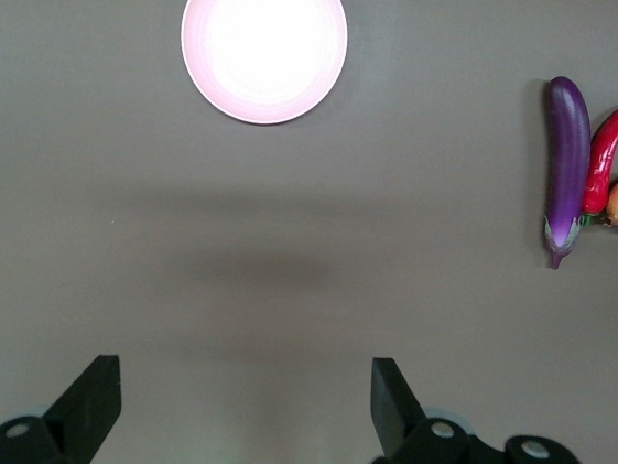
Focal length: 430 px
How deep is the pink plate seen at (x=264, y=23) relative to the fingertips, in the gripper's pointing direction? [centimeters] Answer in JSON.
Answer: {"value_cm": 37.4}
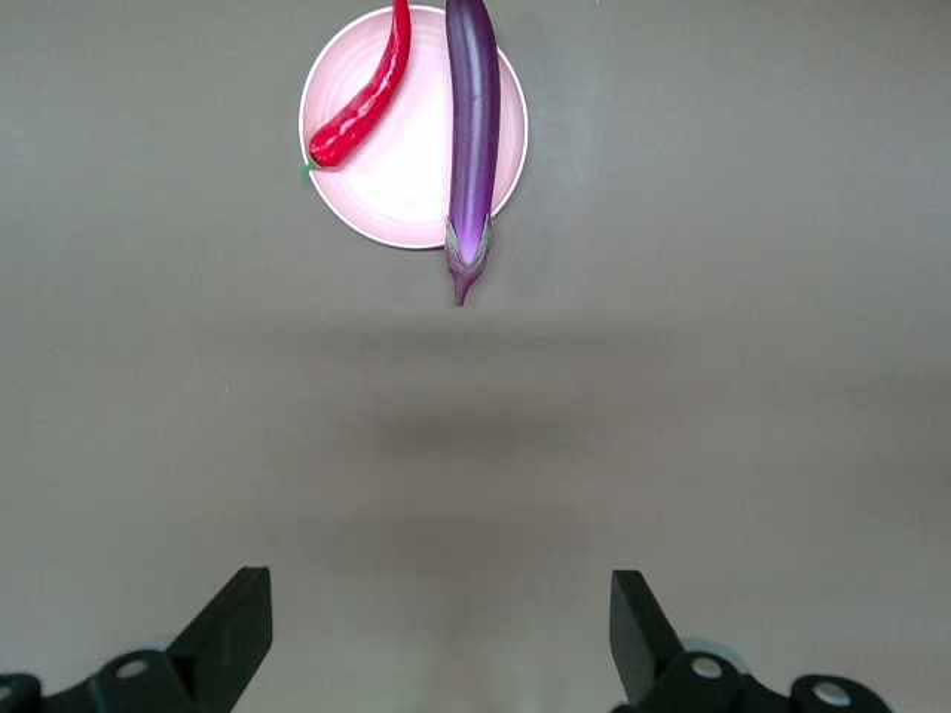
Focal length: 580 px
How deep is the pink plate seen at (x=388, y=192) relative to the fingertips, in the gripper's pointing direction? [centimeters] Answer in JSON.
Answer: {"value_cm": 37.4}
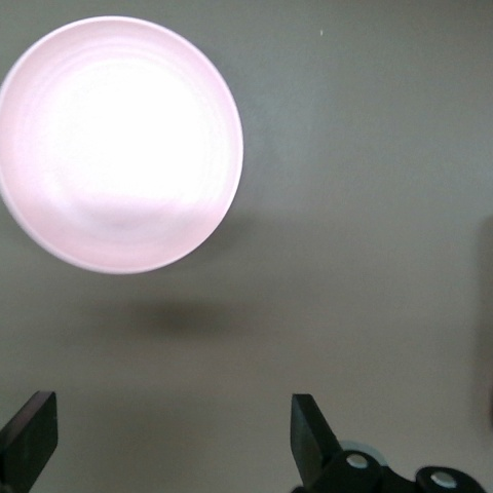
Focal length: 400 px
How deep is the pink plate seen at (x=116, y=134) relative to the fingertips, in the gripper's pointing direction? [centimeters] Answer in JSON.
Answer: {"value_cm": 17.6}
